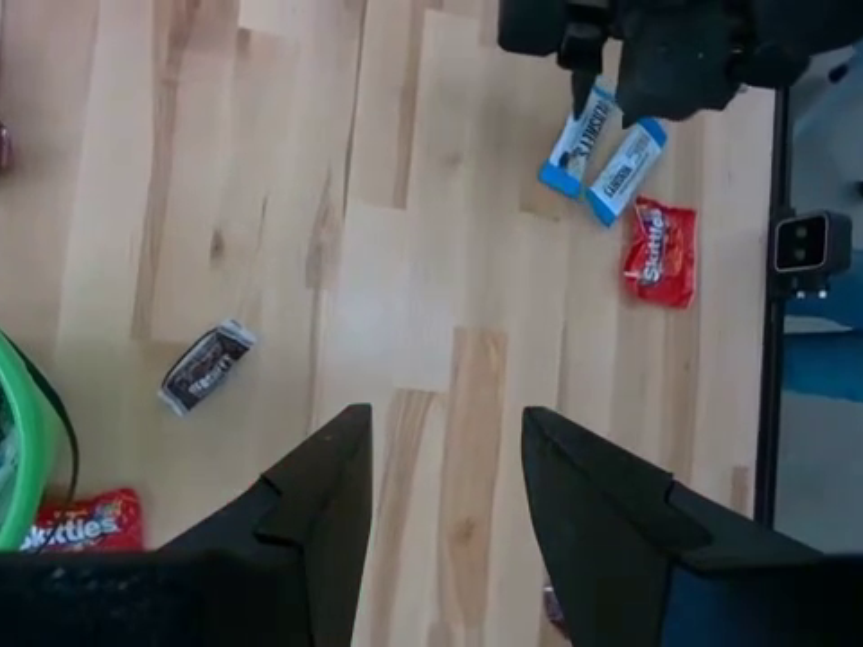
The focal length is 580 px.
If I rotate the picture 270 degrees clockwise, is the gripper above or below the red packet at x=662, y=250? Below.
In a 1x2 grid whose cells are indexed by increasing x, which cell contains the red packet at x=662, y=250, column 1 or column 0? Column 1.
